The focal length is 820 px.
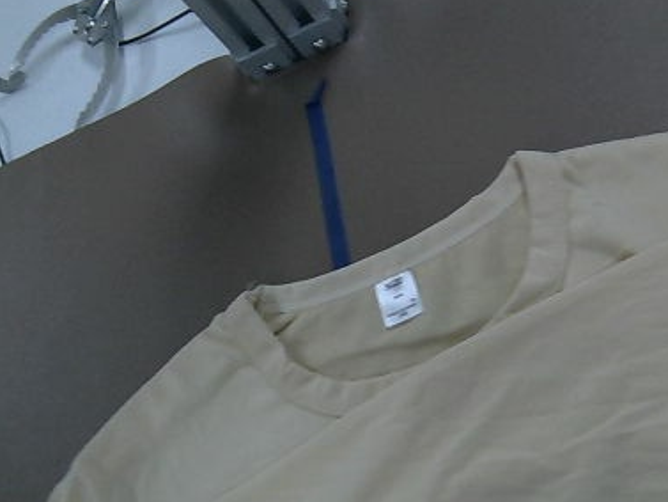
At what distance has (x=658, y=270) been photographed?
35.8 centimetres

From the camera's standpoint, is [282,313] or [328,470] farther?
[282,313]

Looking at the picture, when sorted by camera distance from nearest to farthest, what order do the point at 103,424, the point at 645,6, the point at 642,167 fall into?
the point at 642,167 → the point at 645,6 → the point at 103,424

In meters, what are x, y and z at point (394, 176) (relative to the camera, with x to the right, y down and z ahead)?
(0.032, -0.039, 0.439)

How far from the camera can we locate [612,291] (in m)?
0.36

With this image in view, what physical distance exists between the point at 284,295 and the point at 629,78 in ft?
0.68

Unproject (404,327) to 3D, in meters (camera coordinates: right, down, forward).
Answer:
(0.035, 0.038, 0.405)

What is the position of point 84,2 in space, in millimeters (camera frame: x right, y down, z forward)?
(-216, -214, 737)

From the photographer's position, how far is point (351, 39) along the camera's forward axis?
481 millimetres

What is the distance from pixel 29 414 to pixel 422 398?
24.9cm

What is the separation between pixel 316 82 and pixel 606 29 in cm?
16.2

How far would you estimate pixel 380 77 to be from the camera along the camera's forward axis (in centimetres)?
46.5

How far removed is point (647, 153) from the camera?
0.38 metres

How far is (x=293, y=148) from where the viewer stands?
1.557ft

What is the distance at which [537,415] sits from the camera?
35.9cm

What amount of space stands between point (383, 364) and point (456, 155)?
0.12 meters

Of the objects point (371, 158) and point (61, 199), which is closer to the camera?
point (371, 158)

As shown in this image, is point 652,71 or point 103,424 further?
point 103,424

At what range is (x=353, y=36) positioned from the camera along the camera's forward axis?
48.1cm

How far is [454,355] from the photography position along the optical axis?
38.7cm

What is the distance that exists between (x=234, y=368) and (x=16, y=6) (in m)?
0.54

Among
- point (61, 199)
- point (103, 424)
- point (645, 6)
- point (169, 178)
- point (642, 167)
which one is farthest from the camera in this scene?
point (61, 199)

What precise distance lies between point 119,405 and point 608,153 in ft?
0.97
